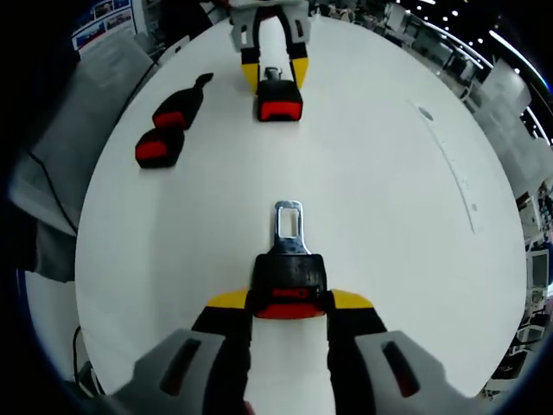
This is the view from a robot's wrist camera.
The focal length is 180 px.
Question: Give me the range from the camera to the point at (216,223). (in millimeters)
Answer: 148 millimeters

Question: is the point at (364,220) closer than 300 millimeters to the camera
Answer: Yes

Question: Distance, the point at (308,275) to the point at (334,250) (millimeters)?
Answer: 45 millimeters

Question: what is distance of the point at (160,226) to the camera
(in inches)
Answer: 5.6 inches

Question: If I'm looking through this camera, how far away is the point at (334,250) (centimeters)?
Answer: 14.7 centimeters

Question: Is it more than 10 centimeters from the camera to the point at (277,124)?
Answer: Yes

